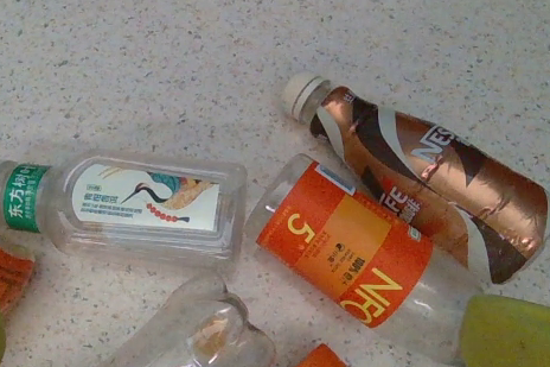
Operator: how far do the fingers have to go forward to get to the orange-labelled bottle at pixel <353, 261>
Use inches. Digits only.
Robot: 4.4
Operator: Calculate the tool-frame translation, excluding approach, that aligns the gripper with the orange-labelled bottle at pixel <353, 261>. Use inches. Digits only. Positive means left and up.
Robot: -2.5, -3.2
